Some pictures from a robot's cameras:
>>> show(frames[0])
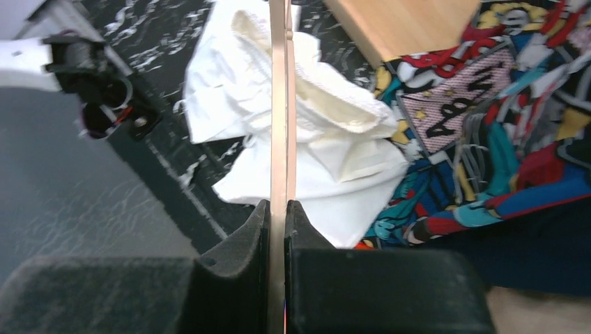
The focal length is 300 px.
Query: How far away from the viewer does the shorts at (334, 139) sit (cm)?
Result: 43.3 centimetres
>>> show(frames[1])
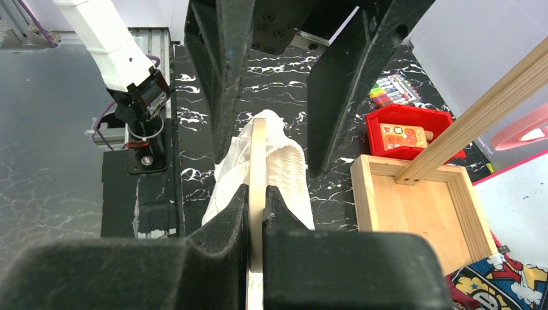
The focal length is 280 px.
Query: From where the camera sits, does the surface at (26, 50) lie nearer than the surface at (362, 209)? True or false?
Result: False
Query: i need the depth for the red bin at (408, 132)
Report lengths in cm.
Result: 63.0 centimetres
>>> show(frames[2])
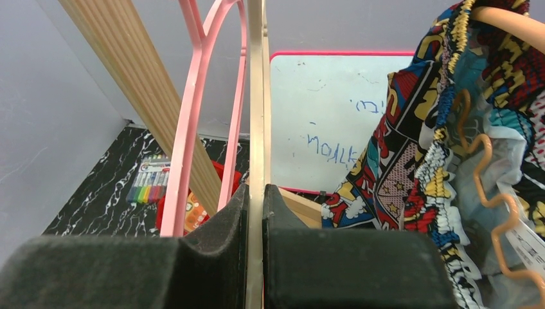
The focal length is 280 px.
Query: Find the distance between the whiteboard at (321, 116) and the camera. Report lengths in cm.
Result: 57.7 centimetres
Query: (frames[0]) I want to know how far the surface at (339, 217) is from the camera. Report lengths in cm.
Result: 45.3 centimetres
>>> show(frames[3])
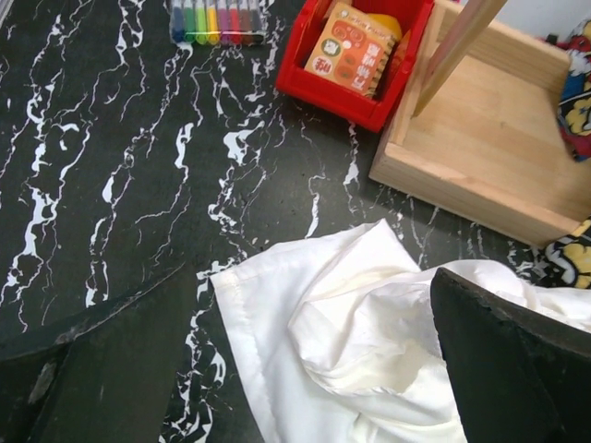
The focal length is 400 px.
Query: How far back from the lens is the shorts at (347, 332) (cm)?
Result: 31.6 centimetres
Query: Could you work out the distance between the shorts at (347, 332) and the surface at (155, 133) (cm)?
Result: 27.2 centimetres
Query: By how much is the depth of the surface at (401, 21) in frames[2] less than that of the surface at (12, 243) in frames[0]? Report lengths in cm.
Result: 9.6 centimetres
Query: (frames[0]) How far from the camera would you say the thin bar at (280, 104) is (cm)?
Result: 13.9 centimetres
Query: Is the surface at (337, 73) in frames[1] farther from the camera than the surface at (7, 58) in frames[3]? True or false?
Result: False
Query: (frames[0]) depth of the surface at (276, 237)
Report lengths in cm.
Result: 11.1 centimetres
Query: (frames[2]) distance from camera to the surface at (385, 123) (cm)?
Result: 33.7 centimetres
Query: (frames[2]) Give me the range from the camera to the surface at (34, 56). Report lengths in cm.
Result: 60.9 centimetres
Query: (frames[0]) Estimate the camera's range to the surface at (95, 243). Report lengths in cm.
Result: 54.3 centimetres
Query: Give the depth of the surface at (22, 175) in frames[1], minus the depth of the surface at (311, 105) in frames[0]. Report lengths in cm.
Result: 6.5 centimetres
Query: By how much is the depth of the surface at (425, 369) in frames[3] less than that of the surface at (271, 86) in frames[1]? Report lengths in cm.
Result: 39.1 centimetres
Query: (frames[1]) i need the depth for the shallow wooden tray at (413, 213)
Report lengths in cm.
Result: 55.6 centimetres
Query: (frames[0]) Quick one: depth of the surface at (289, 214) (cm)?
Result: 11.8 centimetres
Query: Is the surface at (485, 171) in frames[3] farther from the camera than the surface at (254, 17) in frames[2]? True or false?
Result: True
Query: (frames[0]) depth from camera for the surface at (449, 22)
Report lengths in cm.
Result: 49.4 centimetres
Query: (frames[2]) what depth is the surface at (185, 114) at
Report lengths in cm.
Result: 18.2 centimetres
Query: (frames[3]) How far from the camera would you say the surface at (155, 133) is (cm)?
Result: 41.1 centimetres
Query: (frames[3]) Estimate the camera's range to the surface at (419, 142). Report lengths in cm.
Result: 44.4 centimetres
